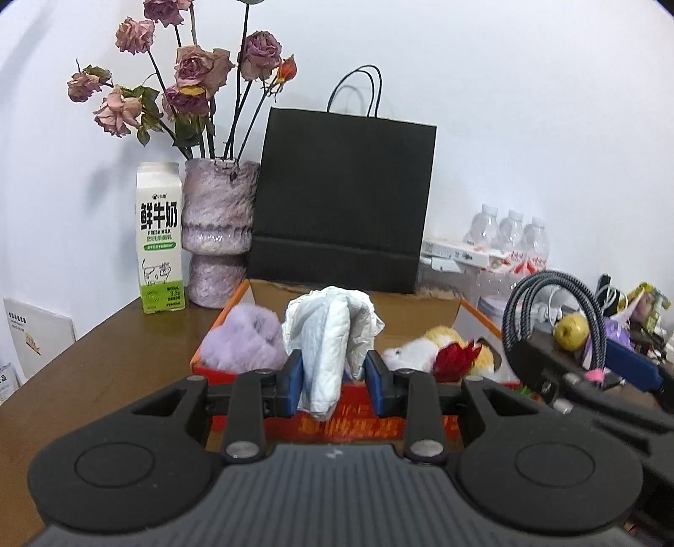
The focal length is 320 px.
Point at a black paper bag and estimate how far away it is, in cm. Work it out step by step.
Location: (342, 198)
Endpoints: (257, 190), (425, 213)
Span in the image = √((425 − 257)² + (213 − 190)²) = 170 px
Physical span ≈ 24.8 cm
Depth = focal length × physical span / span in the image = 320 × 24.8 / 170 = 46.7 cm
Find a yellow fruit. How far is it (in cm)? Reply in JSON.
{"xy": [572, 329], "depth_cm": 43.8}
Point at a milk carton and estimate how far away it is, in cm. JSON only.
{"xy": [160, 189], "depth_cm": 39.4}
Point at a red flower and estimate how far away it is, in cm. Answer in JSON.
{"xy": [455, 359], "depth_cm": 28.5}
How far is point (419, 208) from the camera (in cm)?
43.8
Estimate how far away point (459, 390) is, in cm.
9.9
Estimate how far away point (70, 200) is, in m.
0.535
